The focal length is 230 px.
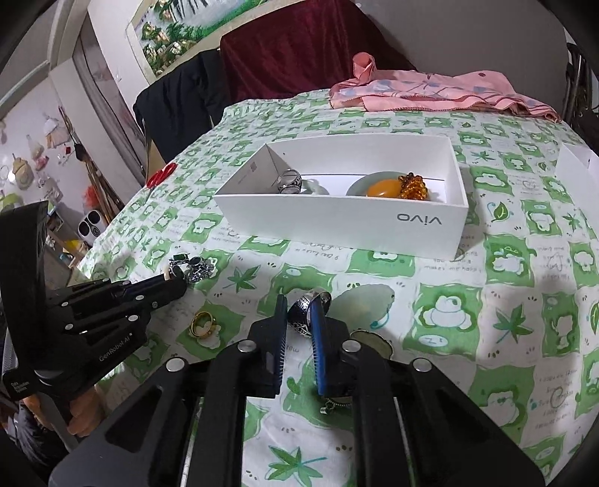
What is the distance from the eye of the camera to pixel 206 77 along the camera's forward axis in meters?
0.685

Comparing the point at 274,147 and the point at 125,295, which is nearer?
the point at 125,295

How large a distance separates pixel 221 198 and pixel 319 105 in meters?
0.358

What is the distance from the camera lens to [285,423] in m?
0.092

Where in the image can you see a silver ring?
(290,182)

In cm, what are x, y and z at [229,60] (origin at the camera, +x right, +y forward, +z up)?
(-21.5, 52.9, 58.4)

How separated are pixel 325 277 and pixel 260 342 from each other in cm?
7.8

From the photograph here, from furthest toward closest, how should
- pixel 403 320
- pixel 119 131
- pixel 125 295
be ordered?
pixel 119 131 > pixel 125 295 > pixel 403 320

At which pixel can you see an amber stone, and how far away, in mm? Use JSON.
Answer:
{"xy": [383, 188], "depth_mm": 172}

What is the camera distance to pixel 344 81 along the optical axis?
0.435 meters

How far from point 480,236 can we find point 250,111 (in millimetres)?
649

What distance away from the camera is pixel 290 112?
1.426 feet

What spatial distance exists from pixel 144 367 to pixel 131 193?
2.759 meters

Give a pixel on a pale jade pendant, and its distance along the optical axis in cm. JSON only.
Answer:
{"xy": [365, 299], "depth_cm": 12.9}

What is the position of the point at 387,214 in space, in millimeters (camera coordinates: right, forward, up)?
(51, 122, 18)

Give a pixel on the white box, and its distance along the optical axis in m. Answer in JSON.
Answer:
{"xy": [337, 224], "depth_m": 0.147}

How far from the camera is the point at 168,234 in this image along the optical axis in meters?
0.253

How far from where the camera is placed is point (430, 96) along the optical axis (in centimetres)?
29.4

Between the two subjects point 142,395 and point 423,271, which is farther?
point 423,271

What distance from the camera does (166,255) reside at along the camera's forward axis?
226mm

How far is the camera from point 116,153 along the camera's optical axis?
181.9 centimetres
